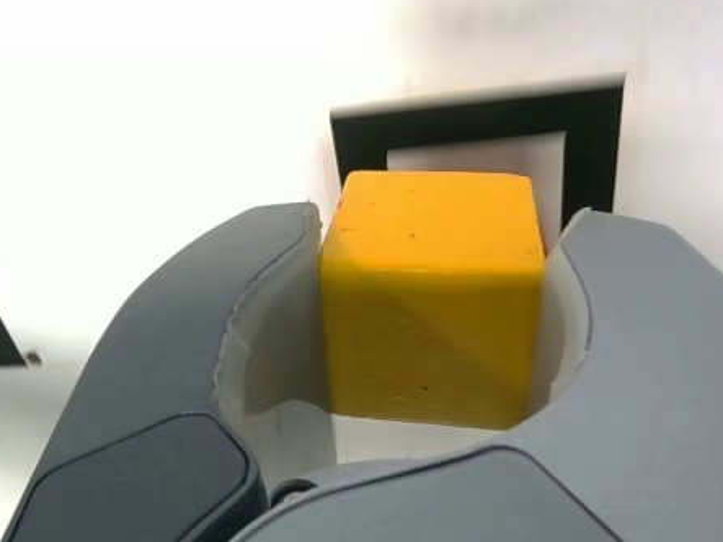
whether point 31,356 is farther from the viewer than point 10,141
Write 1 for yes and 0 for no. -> 1
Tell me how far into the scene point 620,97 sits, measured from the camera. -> 21.5 cm.
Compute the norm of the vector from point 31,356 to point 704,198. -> 29.7 cm.
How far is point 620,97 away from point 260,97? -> 12.1 cm.
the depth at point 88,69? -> 21.9 cm.
